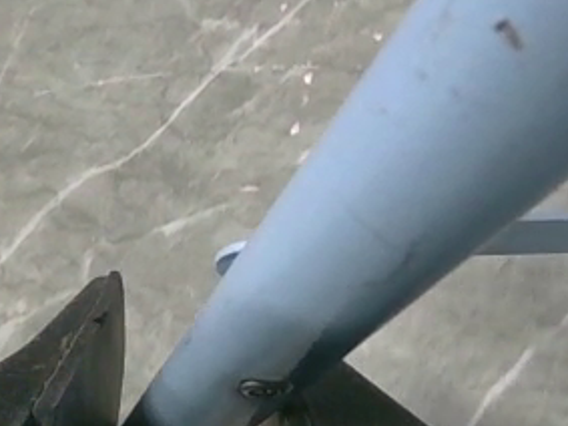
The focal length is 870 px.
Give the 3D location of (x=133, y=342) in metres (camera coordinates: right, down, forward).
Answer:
(-0.042, 0.035, 0.237)

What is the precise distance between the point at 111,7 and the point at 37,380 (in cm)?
21.3

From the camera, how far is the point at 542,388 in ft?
0.640

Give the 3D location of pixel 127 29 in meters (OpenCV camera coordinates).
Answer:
(-0.052, -0.060, 0.282)

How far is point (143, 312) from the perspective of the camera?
239 millimetres

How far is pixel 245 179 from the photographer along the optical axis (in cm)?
24.3

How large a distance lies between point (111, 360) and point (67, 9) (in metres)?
0.206

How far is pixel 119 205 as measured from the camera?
10.09 inches

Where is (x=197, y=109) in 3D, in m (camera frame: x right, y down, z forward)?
(-0.026, -0.031, 0.259)

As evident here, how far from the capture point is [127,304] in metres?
0.242

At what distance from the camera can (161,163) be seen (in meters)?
0.256

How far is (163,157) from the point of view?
25.7cm

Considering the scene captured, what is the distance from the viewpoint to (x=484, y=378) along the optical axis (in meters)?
0.200

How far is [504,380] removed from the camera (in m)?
0.198
